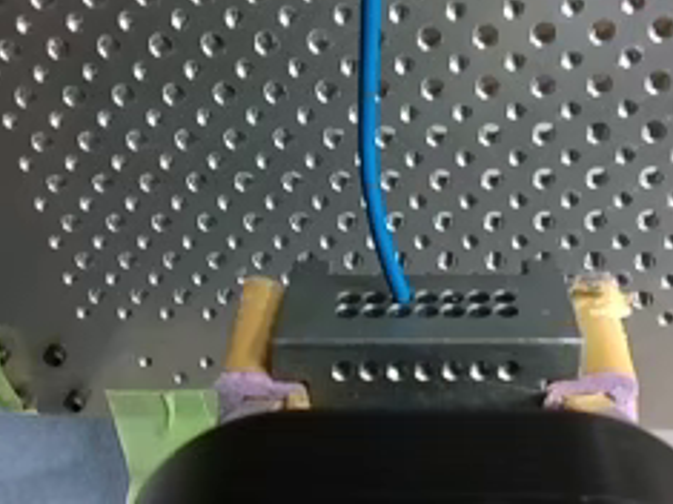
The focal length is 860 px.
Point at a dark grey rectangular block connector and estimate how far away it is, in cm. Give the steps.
Location: (468, 347)
Endpoints: (276, 336), (579, 336)
Size in pixels = 579 − 276 = 303 px
Actual size ≈ 3.8 cm
Distance = focal length × actual size / size in pixels = 860 × 3.8 / 303 = 10.8 cm
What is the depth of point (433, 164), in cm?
33.2
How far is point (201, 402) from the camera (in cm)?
41.7
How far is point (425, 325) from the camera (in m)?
0.110
